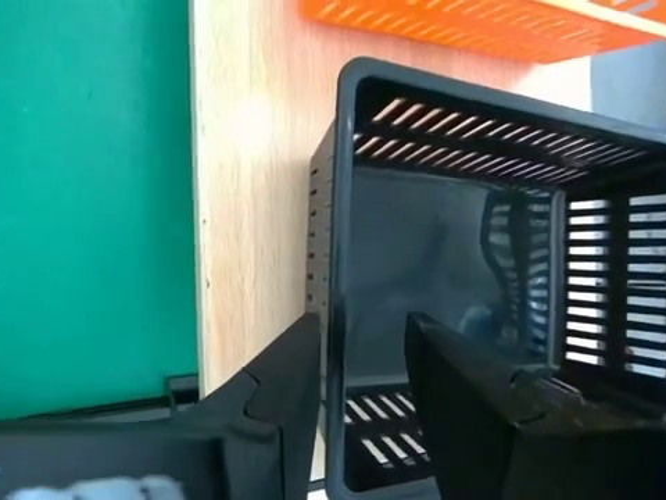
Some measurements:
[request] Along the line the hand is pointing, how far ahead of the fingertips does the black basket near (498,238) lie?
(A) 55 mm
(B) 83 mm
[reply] B
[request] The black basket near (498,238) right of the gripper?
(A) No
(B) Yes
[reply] B
